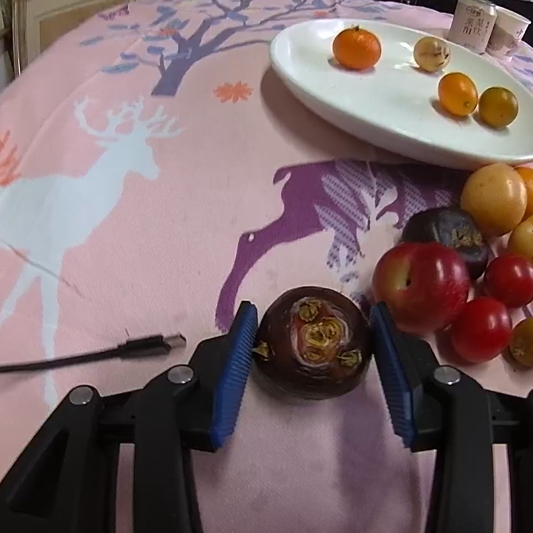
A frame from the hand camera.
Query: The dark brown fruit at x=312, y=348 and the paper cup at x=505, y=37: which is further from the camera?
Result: paper cup
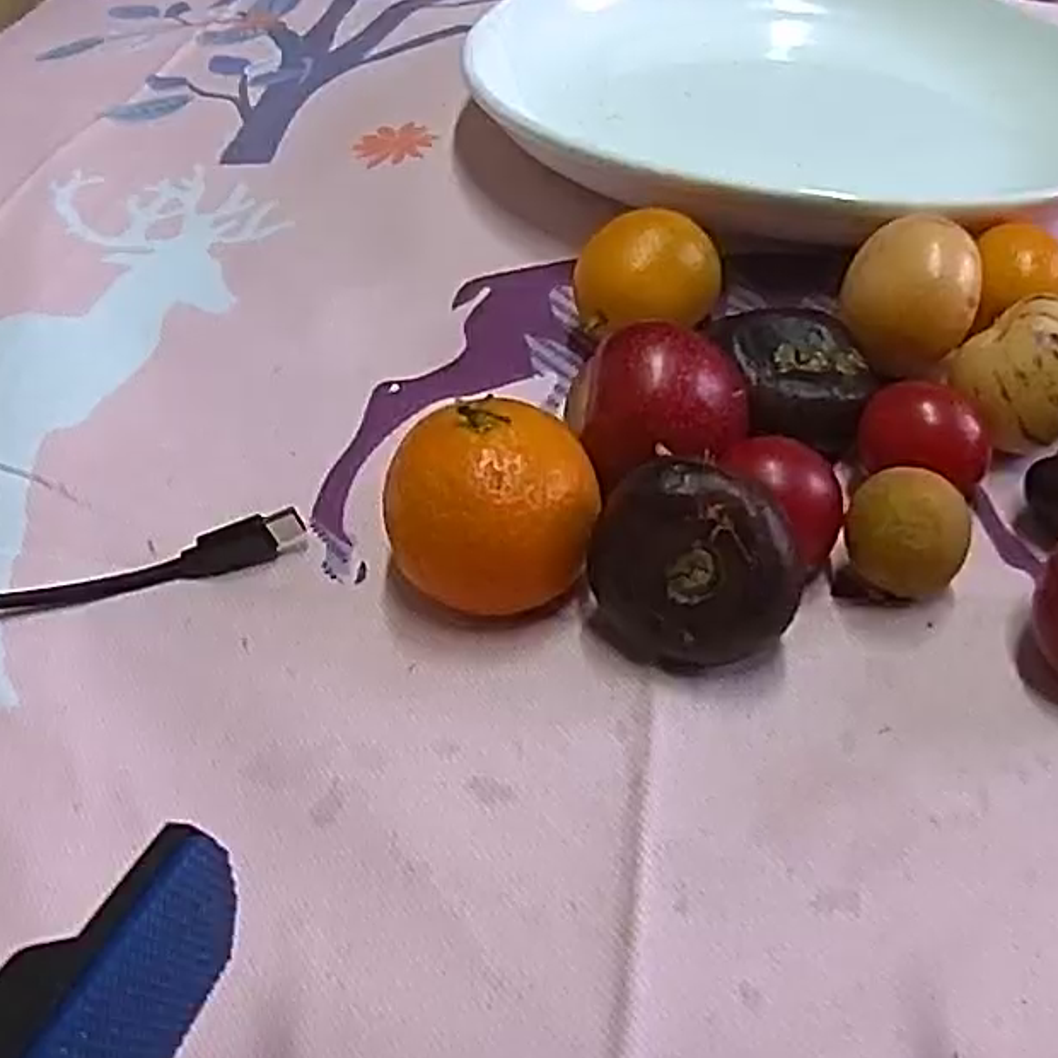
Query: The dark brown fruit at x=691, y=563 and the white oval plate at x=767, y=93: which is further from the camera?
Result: white oval plate
